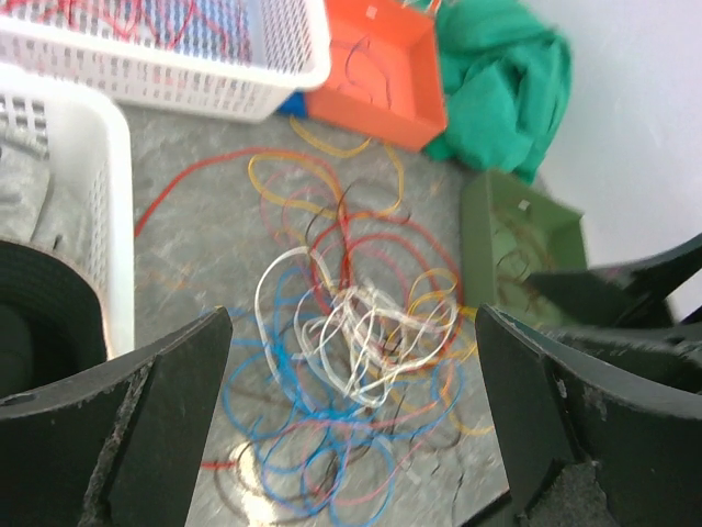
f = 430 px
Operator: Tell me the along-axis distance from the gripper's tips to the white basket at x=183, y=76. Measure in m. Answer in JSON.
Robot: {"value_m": 0.271}
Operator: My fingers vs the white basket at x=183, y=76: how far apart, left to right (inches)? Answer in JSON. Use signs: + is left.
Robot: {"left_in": 5.7}
